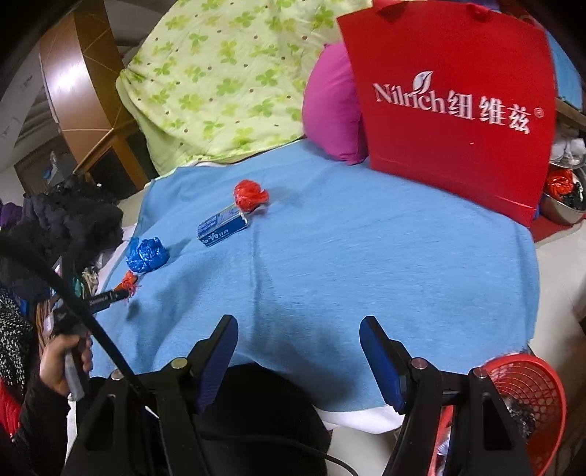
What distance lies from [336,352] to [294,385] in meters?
0.054

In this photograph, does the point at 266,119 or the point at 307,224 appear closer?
the point at 307,224

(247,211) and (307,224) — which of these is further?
(247,211)

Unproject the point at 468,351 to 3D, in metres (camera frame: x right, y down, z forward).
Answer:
(0.192, 0.104, 0.180)

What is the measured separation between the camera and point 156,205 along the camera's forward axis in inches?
27.30

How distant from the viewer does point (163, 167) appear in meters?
1.027

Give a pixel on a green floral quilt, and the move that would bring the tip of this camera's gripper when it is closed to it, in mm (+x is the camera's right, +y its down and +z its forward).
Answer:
[219,73], offset (-360, -908, 619)

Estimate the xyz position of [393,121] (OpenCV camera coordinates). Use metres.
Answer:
(0.161, -0.226, 0.297)

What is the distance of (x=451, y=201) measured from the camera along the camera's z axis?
301 mm

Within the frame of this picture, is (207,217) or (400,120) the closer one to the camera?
(400,120)

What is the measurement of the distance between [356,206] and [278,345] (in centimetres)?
25.1

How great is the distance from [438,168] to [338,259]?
0.235 meters

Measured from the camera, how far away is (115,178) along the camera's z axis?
0.867 metres

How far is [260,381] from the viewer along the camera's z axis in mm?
192

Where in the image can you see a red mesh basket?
(527, 395)

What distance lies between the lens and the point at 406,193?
1.136 feet

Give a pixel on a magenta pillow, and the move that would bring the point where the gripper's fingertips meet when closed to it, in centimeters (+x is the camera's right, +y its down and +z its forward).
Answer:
[330,110], offset (7.8, -37.7, 30.5)

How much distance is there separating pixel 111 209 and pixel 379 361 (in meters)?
1.021

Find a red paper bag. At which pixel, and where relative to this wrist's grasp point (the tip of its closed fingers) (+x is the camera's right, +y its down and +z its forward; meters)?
[458, 106], offset (0.212, -0.236, 0.056)

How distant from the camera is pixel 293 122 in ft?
2.726

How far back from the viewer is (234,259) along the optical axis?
35.4cm
